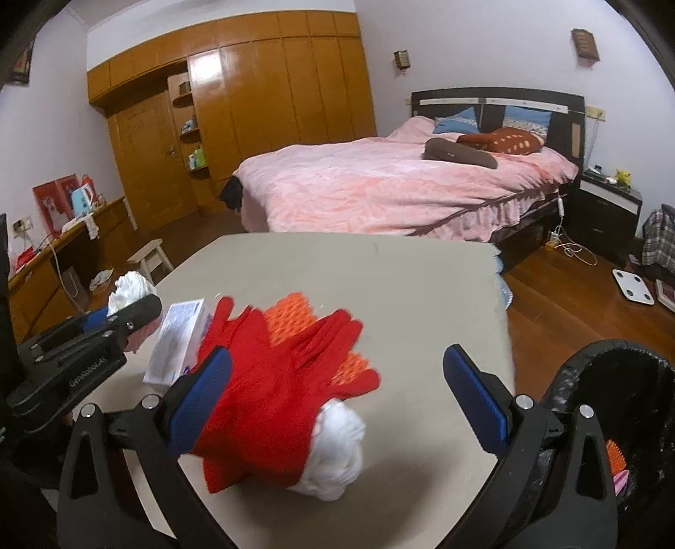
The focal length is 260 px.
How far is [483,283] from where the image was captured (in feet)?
0.971

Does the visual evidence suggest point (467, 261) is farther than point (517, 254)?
No

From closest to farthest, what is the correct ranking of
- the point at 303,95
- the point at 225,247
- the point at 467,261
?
the point at 467,261, the point at 225,247, the point at 303,95

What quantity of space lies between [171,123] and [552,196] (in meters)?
3.937

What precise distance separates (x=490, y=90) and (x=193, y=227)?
328.7 cm

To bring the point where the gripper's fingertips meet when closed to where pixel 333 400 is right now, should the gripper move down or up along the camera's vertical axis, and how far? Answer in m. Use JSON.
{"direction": "down", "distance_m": 0.046}

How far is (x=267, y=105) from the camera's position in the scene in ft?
8.141

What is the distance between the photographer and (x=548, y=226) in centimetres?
113.5

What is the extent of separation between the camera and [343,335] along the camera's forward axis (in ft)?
0.739

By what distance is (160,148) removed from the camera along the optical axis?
247.4 cm

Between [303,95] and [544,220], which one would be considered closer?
[544,220]

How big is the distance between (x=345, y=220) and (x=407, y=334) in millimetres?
431

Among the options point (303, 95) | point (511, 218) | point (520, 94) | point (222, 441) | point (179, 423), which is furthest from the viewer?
point (303, 95)

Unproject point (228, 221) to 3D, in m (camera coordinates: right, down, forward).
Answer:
(-1.129, -0.576, 2.449)

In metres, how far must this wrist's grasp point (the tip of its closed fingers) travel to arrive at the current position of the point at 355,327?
0.106

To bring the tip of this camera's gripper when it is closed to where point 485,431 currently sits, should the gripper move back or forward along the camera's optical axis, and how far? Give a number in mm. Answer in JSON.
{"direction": "back", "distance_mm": 64}

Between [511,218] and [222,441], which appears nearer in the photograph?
[222,441]

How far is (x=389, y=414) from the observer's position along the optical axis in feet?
0.589

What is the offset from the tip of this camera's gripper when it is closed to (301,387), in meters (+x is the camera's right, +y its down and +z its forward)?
(-0.028, 0.043, 0.046)

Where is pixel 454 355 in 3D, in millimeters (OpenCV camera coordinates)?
(48, 33, 97)

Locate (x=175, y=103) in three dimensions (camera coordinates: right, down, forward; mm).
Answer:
(-1968, -2091, 2122)

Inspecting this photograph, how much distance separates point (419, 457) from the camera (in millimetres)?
144

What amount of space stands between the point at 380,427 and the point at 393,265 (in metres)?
0.230

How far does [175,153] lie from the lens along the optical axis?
259.4 centimetres

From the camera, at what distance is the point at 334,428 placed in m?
0.136

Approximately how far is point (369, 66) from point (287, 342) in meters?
3.852

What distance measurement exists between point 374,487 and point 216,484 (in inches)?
4.48
